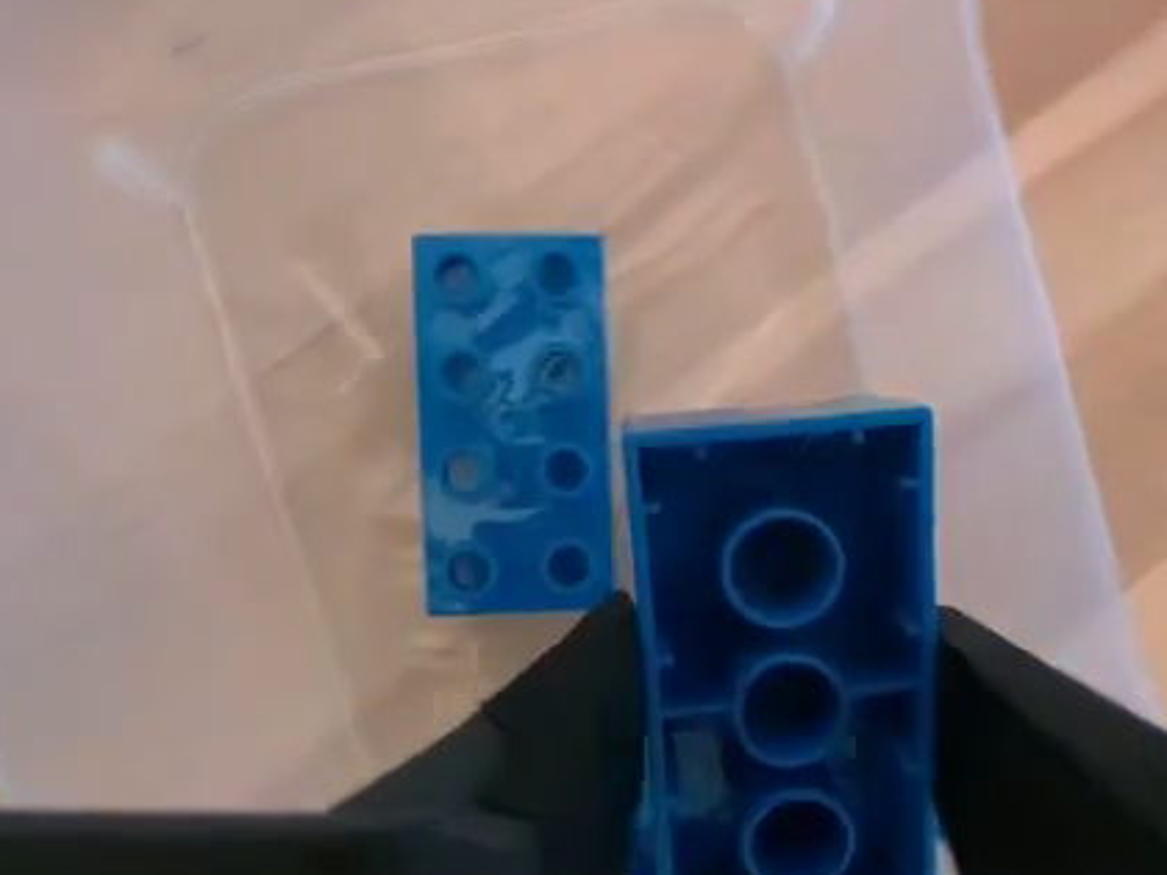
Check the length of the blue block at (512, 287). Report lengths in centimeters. Approximately 7 centimeters.
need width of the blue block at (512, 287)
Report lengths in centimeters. Around 4 centimeters across.
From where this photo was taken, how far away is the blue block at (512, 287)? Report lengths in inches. Depth: 7 inches.
